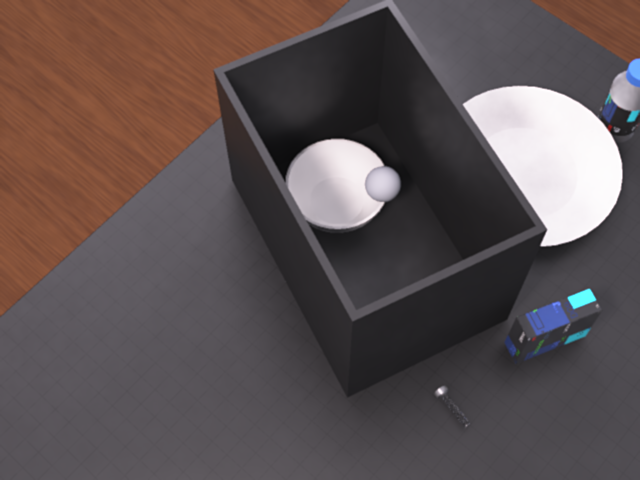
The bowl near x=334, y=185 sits 1.155 m from the camera.
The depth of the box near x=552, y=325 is 1.002 m.
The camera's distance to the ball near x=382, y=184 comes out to 1.067 m.
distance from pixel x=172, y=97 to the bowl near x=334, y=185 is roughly 1.139 m
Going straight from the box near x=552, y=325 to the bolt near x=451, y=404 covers 0.135 m.
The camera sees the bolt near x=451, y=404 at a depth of 1.032 m.
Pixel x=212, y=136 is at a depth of 1.195 m.
